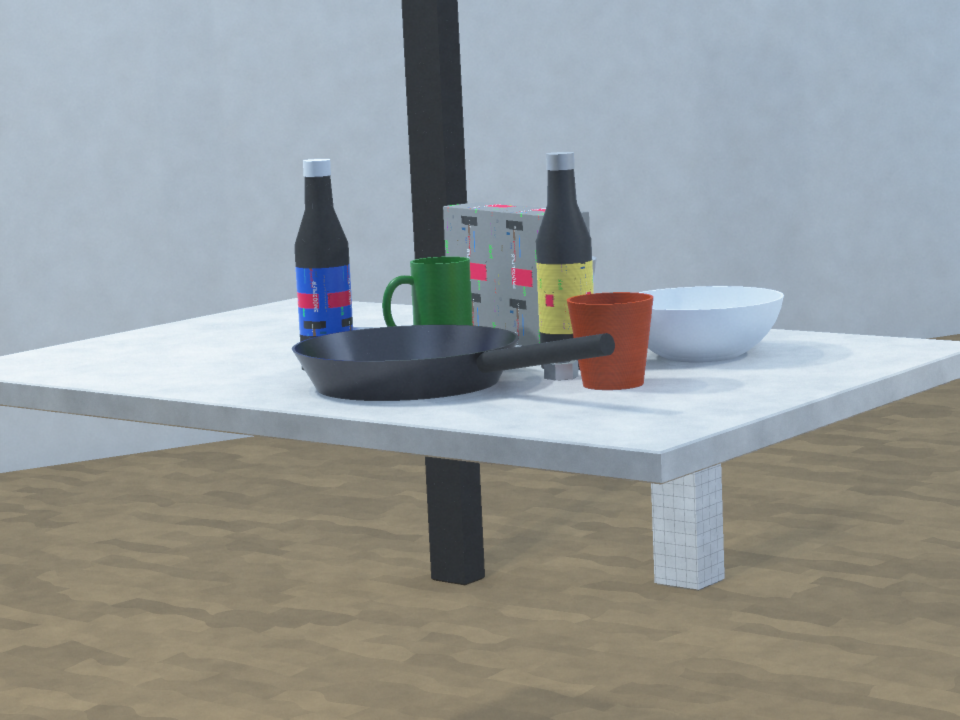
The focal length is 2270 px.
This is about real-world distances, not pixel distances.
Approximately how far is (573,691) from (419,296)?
1201 mm

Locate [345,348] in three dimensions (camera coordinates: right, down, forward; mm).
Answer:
(-147, -13, 2474)

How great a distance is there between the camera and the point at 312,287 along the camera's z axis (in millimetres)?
2486

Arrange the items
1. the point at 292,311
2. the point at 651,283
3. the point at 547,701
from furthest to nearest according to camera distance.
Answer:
the point at 651,283, the point at 547,701, the point at 292,311

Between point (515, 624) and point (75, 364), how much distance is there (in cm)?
150.5

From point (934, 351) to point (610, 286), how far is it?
379.3 centimetres

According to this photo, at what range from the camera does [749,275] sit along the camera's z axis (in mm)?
6451

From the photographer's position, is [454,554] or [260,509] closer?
[454,554]

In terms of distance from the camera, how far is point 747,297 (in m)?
2.54

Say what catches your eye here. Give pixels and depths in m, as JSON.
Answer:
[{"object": "bottle", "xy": [561, 251], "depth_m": 2.413}, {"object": "pan", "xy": [429, 371], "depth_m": 2.285}]

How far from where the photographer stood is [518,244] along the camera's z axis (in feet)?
8.51

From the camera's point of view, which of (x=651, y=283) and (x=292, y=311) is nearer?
(x=292, y=311)

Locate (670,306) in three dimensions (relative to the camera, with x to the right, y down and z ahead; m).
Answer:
(0.214, -0.060, 2.555)

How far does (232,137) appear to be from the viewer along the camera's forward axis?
5647 millimetres

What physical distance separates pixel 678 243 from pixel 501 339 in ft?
12.90

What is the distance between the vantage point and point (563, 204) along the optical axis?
2.42m

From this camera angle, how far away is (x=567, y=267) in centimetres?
241.5

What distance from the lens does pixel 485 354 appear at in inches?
90.46
